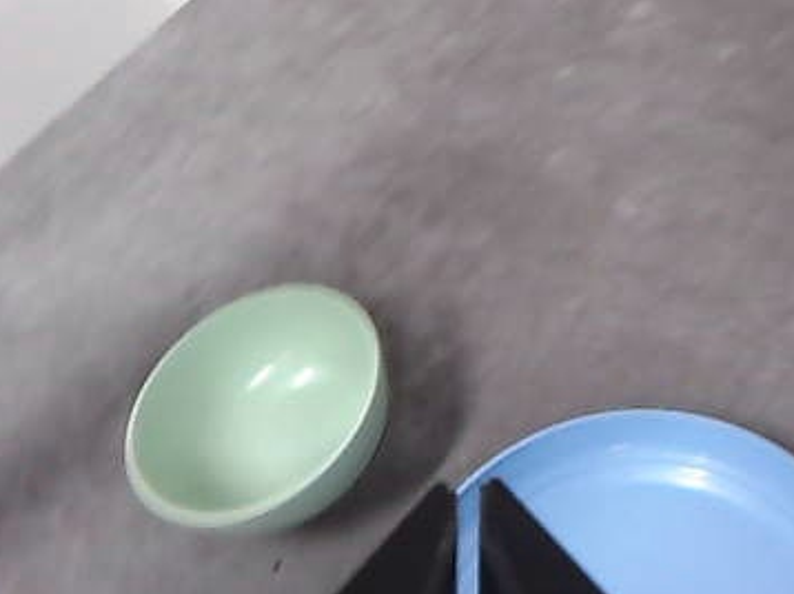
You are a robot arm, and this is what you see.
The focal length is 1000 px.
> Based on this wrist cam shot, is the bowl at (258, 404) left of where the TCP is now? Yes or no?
yes
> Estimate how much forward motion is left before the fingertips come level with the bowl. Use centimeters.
Counting only the direction the gripper points, the bowl is ahead of the jaw tips by 37.5 cm.
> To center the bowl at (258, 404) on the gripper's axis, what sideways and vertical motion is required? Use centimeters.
To center the bowl at (258, 404) on the tool axis, the gripper moves 11.1 cm to the left and 18.8 cm down.
